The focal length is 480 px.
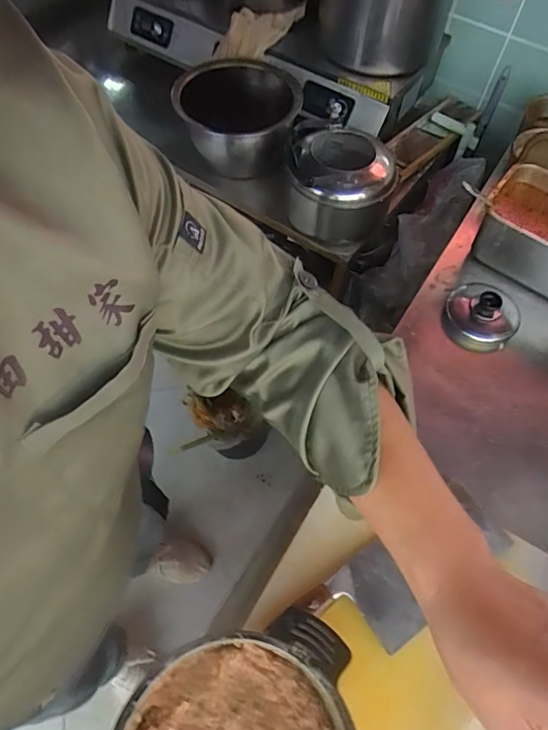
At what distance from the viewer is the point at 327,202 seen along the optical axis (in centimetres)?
95.5

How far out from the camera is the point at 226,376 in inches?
14.89

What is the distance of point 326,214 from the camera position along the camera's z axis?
978 millimetres

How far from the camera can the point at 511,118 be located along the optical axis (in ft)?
3.841

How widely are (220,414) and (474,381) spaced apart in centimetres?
68.2

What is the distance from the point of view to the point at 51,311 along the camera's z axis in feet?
0.727

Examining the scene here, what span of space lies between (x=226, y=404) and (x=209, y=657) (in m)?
0.819

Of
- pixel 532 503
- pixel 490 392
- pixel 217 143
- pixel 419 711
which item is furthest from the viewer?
pixel 217 143

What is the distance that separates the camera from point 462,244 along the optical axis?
0.938 m

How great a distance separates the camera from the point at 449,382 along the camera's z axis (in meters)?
0.788

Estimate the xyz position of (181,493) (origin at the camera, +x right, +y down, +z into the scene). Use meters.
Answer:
(-0.283, 0.394, 1.478)

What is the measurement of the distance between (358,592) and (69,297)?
0.555 m

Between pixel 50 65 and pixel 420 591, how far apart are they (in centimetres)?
33.5

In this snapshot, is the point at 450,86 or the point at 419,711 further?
the point at 450,86

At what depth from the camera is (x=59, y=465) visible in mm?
240

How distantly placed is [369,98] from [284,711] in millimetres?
1149

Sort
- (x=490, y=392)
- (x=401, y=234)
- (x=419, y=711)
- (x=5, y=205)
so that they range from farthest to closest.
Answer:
(x=401, y=234), (x=490, y=392), (x=419, y=711), (x=5, y=205)

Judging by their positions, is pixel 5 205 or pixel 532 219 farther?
pixel 532 219

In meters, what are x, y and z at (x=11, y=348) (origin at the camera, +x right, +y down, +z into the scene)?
(-0.115, -0.007, 0.210)

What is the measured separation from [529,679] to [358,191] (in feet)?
2.864

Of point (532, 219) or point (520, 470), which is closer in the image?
point (520, 470)

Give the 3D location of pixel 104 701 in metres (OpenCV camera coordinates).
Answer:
(-0.407, 0.807, 1.154)

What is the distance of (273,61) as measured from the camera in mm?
1146
